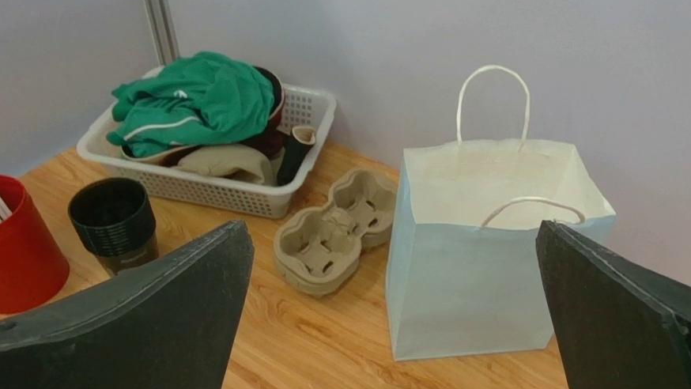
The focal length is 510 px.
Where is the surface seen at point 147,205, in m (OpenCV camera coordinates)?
(-0.246, 0.013, 0.667)

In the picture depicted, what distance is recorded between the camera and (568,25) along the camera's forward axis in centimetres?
59.8

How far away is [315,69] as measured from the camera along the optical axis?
35.42 inches

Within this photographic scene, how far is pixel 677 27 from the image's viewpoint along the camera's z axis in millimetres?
527

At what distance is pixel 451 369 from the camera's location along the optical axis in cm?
66.2

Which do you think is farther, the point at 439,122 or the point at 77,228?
the point at 439,122

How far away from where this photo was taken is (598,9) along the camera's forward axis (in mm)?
567

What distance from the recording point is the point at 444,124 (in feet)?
2.638

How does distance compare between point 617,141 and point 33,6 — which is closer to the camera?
point 617,141

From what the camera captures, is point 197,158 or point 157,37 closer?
point 197,158

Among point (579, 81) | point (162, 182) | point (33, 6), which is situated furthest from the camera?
point (33, 6)

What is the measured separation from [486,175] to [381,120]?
0.340 metres

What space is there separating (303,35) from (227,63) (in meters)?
0.141

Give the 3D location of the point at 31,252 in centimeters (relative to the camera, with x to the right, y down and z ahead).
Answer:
(-39.1, 7.2, 68.1)

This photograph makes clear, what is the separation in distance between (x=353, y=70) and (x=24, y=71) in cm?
55.0

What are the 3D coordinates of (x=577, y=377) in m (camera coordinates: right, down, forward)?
(0.054, 0.042, 0.114)

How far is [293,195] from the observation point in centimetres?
80.0

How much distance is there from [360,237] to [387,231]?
47 millimetres

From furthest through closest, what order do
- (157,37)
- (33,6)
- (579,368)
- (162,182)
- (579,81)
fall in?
(157,37) > (33,6) > (162,182) > (579,81) > (579,368)

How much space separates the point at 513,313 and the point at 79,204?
0.554 m

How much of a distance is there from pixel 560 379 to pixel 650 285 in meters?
0.645

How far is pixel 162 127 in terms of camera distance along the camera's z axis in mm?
756

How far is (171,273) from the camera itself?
0.345 feet
